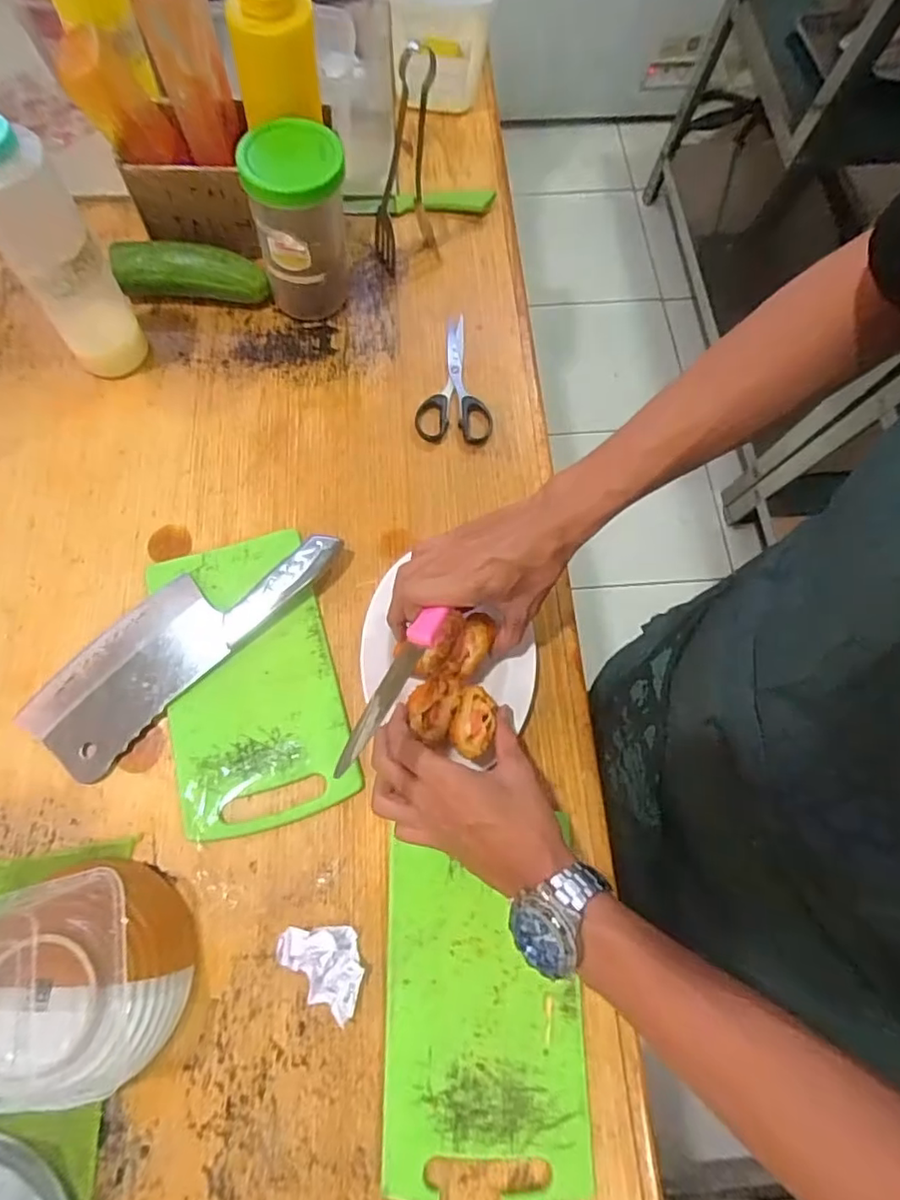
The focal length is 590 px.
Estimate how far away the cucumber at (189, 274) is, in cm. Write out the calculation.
Edge pixels: (111, 269), (267, 278)
Real size parallel to the image plane ≈ 16.2 cm
Size in pixels = √((267 − 111)² + (278 − 269)²) = 156 px
Depth = focal length × real size / size in pixels = 590 × 16.2 / 156 = 61.3 cm
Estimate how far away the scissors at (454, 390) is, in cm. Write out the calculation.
Edge pixels: (449, 324), (485, 445)
Real size parallel to the image plane ≈ 12.8 cm
Size in pixels = √((485 − 449)² + (445 − 324)²) = 126 px
Depth = focal length × real size / size in pixels = 590 × 12.8 / 126 = 59.9 cm
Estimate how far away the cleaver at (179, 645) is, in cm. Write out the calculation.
Edge pixels: (67, 774), (324, 535)
Real size parallel to the image plane ≈ 29.3 cm
Size in pixels = √((324 − 67)² + (774 − 535)²) = 351 px
Depth = focal length × real size / size in pixels = 590 × 29.3 / 351 = 49.3 cm
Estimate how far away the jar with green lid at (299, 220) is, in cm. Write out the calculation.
Edge pixels: (288, 118), (296, 320)
Real size parallel to the image plane ≈ 19.3 cm
Size in pixels = √((296 − 288)² + (320 − 118)²) = 202 px
Depth = focal length × real size / size in pixels = 590 × 19.3 / 202 = 56.4 cm
